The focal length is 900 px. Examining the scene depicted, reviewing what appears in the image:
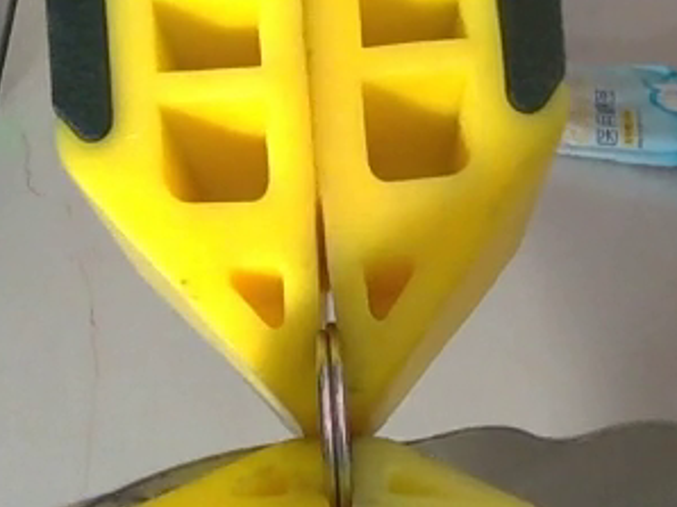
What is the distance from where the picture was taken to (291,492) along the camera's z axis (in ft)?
0.27

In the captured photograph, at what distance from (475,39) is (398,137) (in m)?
0.01

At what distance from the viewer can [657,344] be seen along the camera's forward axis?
375 mm

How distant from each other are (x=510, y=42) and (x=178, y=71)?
33mm

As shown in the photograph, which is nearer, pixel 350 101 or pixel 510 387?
pixel 350 101

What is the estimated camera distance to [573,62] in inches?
20.19

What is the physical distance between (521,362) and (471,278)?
11.09 inches

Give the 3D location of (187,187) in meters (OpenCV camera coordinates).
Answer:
(-0.016, -0.007, 0.093)

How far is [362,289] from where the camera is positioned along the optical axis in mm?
86

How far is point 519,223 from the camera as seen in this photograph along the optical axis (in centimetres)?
9.2

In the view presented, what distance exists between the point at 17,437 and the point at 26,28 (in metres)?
0.26

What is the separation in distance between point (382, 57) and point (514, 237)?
2.4cm

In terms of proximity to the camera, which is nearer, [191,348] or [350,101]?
[350,101]

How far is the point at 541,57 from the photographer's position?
0.09 meters

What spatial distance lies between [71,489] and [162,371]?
0.06m

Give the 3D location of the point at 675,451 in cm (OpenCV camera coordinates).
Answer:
(12.5, 7.3, 34.0)

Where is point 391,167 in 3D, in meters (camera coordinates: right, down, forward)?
(0.006, -0.009, 0.095)

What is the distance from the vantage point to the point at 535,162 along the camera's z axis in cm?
8.8

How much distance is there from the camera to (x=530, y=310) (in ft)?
1.25

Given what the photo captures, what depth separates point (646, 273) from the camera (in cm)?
40.1
